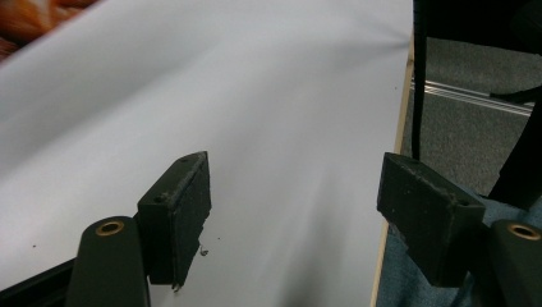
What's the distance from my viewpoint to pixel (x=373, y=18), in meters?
0.301 m from the camera.

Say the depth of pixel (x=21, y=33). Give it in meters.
Pixel (x=21, y=33) sits about 0.284 m away.

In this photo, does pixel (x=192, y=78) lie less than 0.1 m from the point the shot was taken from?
No

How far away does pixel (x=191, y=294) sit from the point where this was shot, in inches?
About 5.3 in from the camera.

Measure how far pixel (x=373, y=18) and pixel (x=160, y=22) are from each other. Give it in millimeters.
Close to 231 mm.

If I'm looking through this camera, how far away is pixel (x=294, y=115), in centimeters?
Around 20.9 cm.

